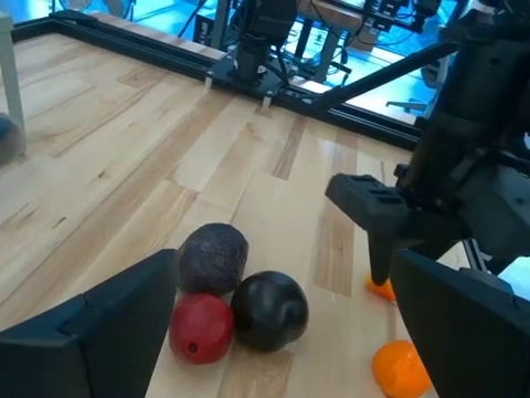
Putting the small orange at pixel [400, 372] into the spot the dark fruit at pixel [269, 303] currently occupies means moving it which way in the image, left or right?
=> left
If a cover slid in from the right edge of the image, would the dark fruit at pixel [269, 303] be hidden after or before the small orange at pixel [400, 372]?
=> after
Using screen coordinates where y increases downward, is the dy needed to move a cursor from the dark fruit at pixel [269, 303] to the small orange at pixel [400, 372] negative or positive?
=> positive
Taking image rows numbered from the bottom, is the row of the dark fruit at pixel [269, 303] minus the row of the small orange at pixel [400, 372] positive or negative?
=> positive
